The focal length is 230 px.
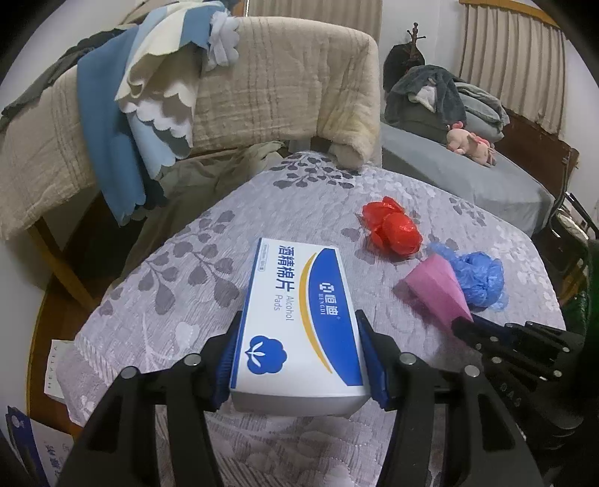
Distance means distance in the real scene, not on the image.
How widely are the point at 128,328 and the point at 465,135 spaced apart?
56.00 inches

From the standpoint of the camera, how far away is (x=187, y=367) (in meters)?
0.07

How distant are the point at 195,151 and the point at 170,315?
0.34m

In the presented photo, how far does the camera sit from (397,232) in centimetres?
21.4

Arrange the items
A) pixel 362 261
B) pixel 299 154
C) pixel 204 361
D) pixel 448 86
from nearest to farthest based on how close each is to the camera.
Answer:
pixel 204 361, pixel 362 261, pixel 299 154, pixel 448 86

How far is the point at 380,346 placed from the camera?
0.278 feet

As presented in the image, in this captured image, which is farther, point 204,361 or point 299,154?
point 299,154

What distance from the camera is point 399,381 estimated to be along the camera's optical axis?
6.7 centimetres

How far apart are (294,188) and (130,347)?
0.929 ft

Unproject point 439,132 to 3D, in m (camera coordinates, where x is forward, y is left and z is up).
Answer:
(1.025, -0.828, 0.731)

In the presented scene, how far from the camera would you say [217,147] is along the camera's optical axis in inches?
15.01

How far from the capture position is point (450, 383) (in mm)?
61

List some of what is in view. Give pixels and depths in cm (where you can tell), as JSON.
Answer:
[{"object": "pink plush toy", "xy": [471, 144], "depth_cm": 84.3}, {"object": "cardboard box", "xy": [30, 445]}]

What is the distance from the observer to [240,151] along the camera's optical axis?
169.0cm

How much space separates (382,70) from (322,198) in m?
2.82

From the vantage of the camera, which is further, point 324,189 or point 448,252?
point 324,189

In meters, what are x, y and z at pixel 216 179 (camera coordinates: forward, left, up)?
(1.360, 0.538, 0.494)

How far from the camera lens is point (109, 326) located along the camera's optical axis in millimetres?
145
